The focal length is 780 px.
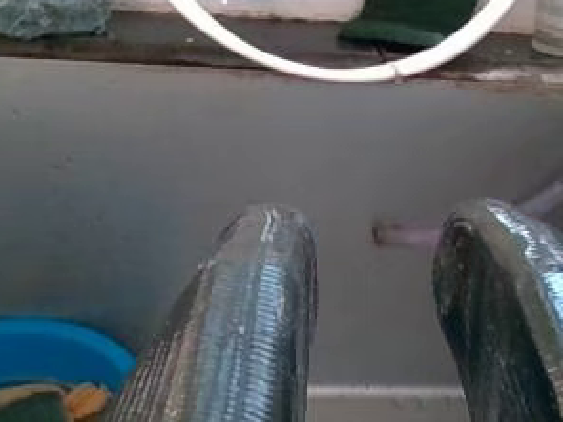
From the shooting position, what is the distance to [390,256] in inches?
17.98

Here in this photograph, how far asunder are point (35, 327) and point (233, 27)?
0.215 meters

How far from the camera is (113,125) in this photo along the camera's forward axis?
1.350 feet

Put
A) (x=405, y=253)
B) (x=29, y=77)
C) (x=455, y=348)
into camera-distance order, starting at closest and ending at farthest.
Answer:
(x=455, y=348) < (x=29, y=77) < (x=405, y=253)

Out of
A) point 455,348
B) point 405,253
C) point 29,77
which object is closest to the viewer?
point 455,348

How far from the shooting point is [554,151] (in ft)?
1.410

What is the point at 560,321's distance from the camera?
6.6 cm

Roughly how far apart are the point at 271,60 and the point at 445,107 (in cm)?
10.5

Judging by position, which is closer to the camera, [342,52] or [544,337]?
[544,337]

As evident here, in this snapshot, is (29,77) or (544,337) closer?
(544,337)

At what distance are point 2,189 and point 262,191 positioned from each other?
0.144m

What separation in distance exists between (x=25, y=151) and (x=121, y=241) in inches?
2.90

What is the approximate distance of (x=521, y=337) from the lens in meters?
0.070

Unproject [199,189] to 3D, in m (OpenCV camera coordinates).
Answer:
(-0.047, -0.012, 0.432)

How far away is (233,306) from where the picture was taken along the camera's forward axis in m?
0.071

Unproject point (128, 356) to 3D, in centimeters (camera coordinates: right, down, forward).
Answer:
(-8.9, 8.4, 44.9)

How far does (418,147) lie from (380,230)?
2.19 inches

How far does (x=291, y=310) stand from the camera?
74mm

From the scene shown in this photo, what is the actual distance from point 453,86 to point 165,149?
0.163 m

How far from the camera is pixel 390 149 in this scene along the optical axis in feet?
1.396

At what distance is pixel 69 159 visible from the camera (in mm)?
420

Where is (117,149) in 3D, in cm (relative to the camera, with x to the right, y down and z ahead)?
(-9.0, -3.4, 41.9)

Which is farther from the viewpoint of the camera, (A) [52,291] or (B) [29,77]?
(A) [52,291]
